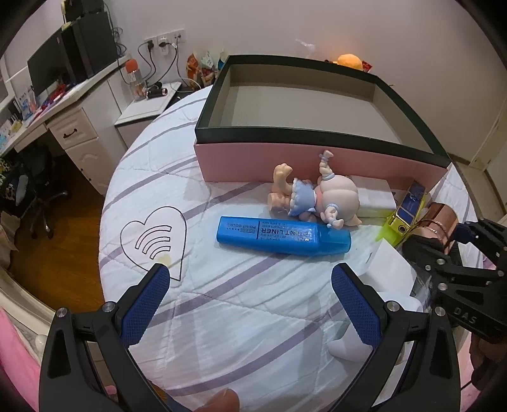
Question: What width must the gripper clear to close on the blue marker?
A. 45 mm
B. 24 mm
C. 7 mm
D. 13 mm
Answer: B

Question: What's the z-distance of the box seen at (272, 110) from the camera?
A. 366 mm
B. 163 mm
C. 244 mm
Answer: C

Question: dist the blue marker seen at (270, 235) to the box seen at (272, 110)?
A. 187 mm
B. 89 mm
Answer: A

